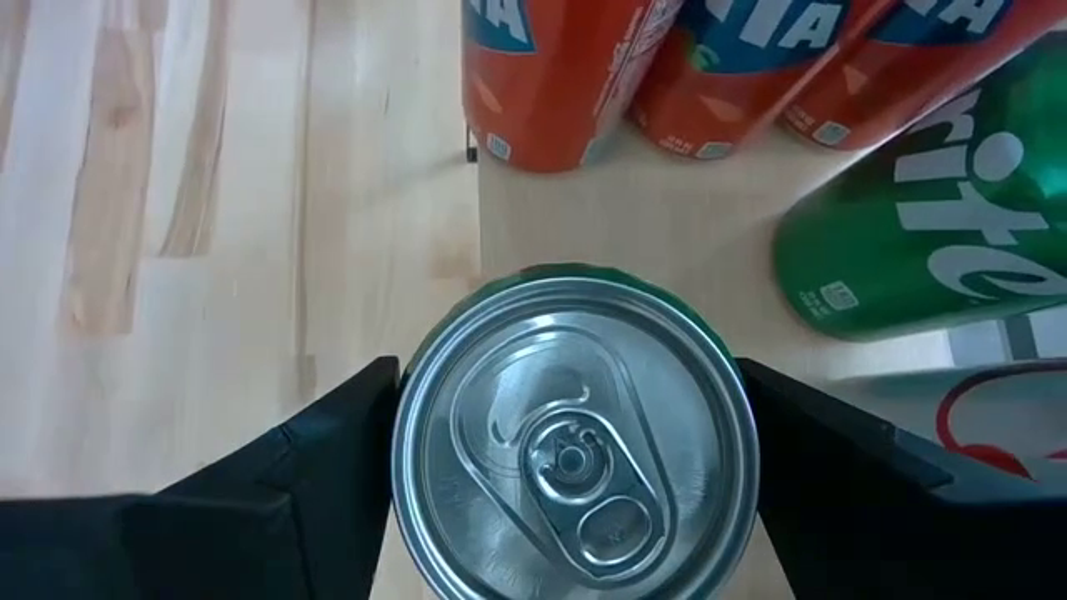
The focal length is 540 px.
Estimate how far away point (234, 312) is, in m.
0.338
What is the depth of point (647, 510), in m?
0.085
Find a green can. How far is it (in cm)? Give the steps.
Location: (921, 247)
Endpoints: (904, 134), (1022, 312)
Apparent span = √((1022 − 904)² + (312 − 134)²) = 214 px
True span ≈ 5.8 cm
Depth = focal length × true span ÷ apparent span = 540 × 5.8 ÷ 214 = 14.6 cm
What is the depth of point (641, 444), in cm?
8.6
